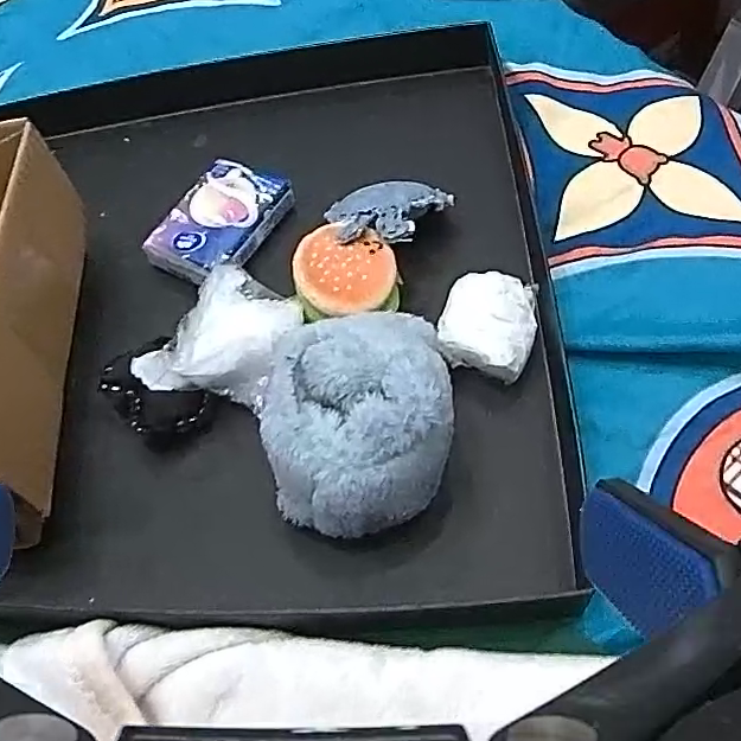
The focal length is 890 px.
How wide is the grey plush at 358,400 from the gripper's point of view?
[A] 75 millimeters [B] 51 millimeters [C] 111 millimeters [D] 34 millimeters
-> [A] 75 millimeters
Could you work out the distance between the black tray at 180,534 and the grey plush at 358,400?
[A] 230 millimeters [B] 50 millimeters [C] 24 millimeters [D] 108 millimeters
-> [D] 108 millimeters
